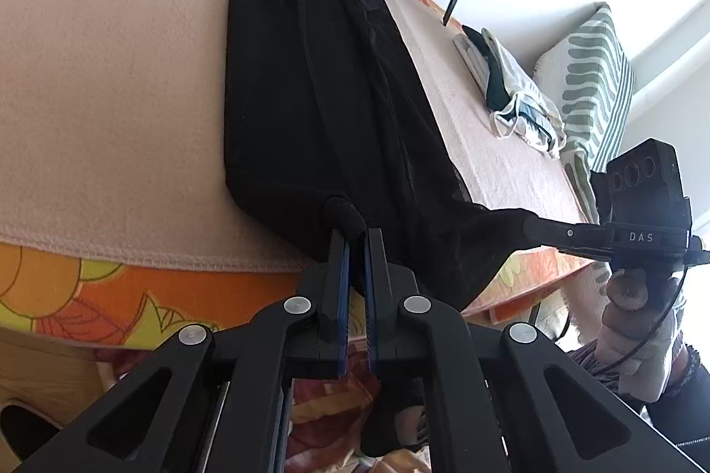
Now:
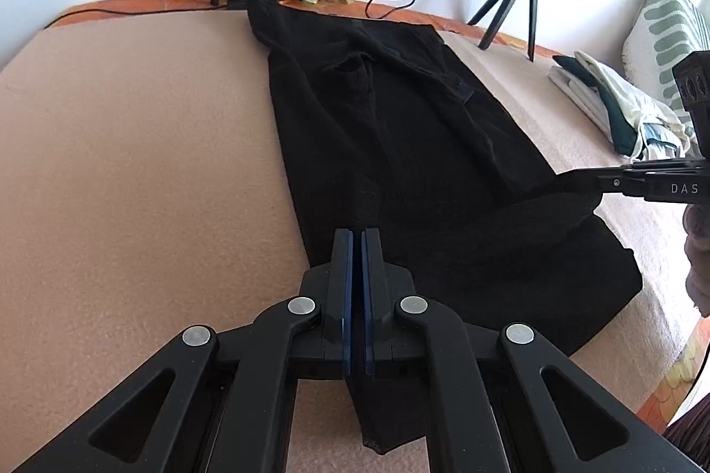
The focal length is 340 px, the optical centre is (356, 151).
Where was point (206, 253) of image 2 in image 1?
[167, 11]
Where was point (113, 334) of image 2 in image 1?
[88, 33]
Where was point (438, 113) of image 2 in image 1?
[344, 6]
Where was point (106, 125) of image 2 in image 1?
out of view
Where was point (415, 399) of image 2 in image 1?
[268, 122]
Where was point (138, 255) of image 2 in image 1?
[122, 0]
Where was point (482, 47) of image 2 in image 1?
out of view
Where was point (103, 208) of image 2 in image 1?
out of view
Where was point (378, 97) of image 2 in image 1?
out of view
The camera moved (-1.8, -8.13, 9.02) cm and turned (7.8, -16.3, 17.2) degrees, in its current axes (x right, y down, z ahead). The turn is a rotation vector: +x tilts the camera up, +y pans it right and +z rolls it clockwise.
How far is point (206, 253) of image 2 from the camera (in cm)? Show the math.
Same point in image 1: (167, 11)
Lens distortion: too large to triangulate
Estimated depth ≈ 14.4 cm
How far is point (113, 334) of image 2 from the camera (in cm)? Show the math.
Same point in image 1: (88, 33)
Lens distortion: too large to triangulate
Estimated depth ≈ 10.1 cm
